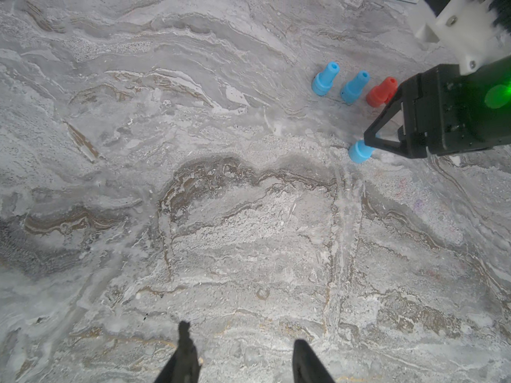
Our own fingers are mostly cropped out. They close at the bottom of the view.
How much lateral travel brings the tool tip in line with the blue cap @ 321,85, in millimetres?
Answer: 107 mm to the right
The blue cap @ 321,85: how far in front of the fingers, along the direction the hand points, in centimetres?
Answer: 32.7 cm
